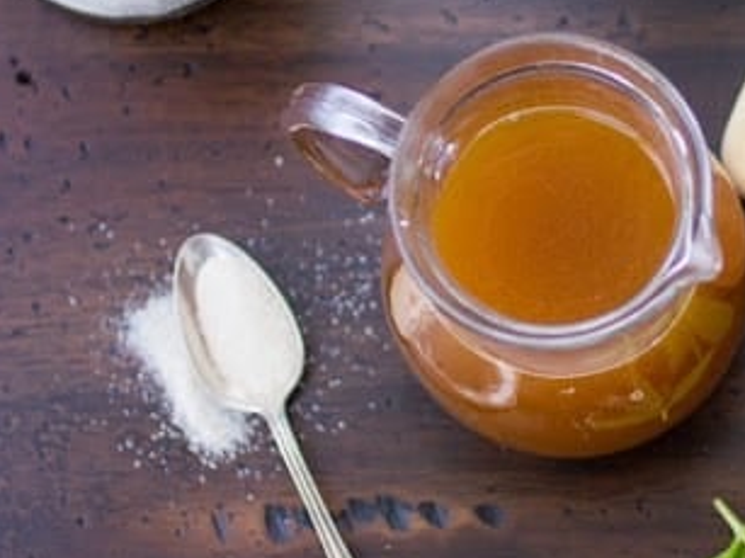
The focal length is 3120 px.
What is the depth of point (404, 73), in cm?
95.0
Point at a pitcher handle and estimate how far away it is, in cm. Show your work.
Pixel: (345, 137)
Endpoints: (297, 88), (387, 178)
Apparent size = sqrt((387 - 297)**2 + (178 - 88)**2) = 127 px
True size ~ 3.5 cm
Distance = focal length * true size / apparent size = 3120 * 3.5 / 127 = 86.0 cm
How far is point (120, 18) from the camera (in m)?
0.95
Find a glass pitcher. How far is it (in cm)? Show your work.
Pixel: (547, 238)
Endpoints: (343, 88), (697, 403)
Apparent size = sqrt((697 - 343)**2 + (403 - 88)**2) = 474 px
True size ~ 13.2 cm
Distance = focal length * true size / apparent size = 3120 * 13.2 / 474 = 86.9 cm
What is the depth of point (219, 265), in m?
0.93
